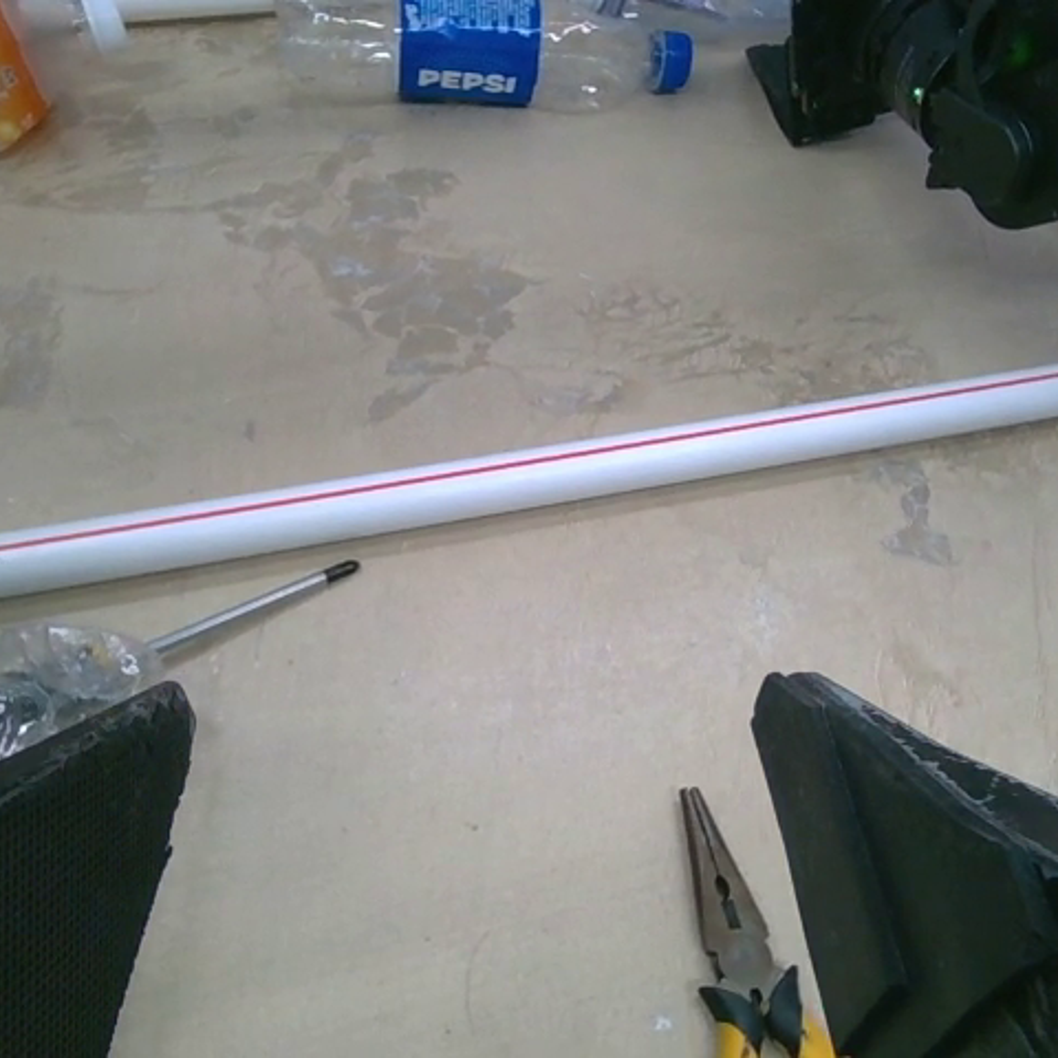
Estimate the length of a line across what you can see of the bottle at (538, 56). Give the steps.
Actual size: about 23.4 cm
Opposite edges: (283, 56), (691, 56)
Apparent size = 691 - 283 = 408 px
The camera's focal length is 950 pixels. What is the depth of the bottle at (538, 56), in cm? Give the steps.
Distance = focal length * actual size / apparent size = 950 * 23.4 / 408 = 54.5 cm
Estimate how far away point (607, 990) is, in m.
0.319
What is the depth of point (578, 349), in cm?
46.0
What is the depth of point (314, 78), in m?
0.543
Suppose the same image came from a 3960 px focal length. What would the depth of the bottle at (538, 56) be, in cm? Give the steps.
Distance = focal length * actual size / apparent size = 3960 * 23.4 / 408 = 227.1 cm
